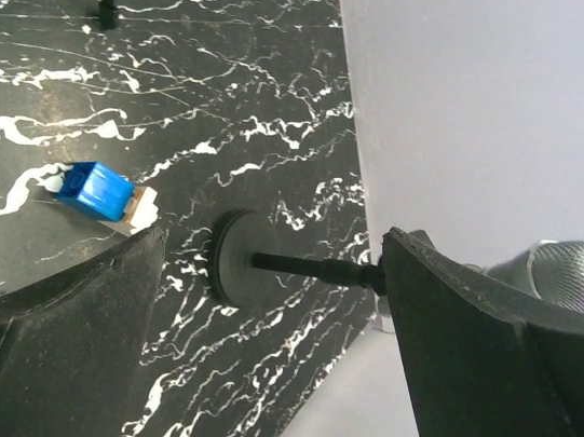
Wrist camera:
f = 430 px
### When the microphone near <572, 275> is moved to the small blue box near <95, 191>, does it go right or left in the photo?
left

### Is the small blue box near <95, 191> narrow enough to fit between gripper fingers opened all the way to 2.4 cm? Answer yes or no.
no

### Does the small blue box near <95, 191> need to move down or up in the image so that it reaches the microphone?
down

